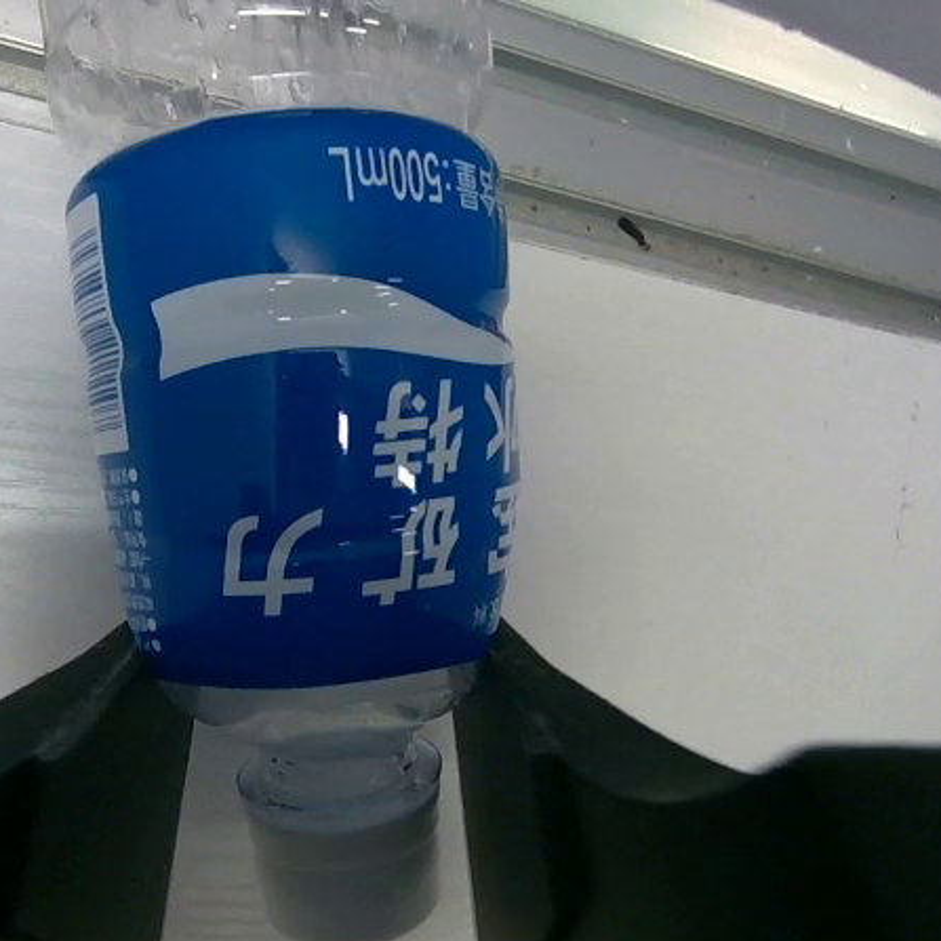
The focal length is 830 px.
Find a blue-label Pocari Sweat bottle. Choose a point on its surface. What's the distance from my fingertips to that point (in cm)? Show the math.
Where the fingertips would meet: at (327, 612), depth ~ 14.9 cm
Blue-label Pocari Sweat bottle: at (289, 264), depth ~ 9.4 cm
Forward = object depth - fingertip depth = 9.4 - 14.9 = -5.5 cm
Right of the fingertips ~ -0.2 cm
Down from the fingertips ~ -4.6 cm
Total distance = sqrt(forward**2 + right**2 + down**2) = sqrt((-5.5)**2 + (-0.2)**2 + (-4.6)**2) = 7.2 cm
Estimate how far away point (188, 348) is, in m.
0.096
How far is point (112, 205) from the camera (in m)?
0.098
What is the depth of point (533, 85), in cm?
15.8
